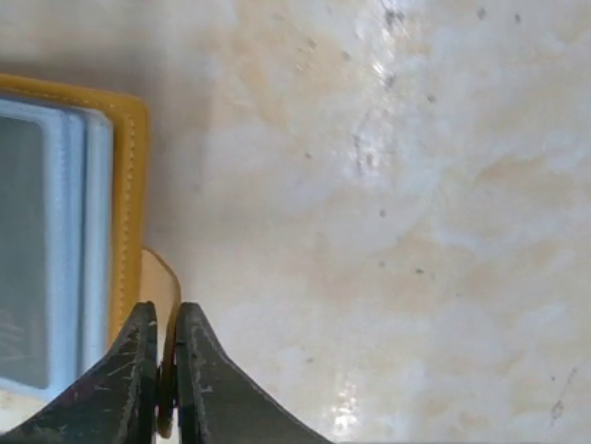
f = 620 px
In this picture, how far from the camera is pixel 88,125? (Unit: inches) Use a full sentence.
In camera coordinates, pixel 88,125 has a depth of 6.0 inches.

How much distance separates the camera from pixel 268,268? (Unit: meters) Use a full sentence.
In camera coordinates, pixel 268,268 has a depth of 0.206 meters.

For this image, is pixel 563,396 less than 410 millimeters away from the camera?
yes

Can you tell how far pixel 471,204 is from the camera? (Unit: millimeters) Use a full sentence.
Pixel 471,204 is at a depth of 205 millimeters.

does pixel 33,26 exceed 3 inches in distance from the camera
yes

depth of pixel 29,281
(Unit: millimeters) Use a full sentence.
Relative to the camera, pixel 29,281 sits at a depth of 168 millimeters.

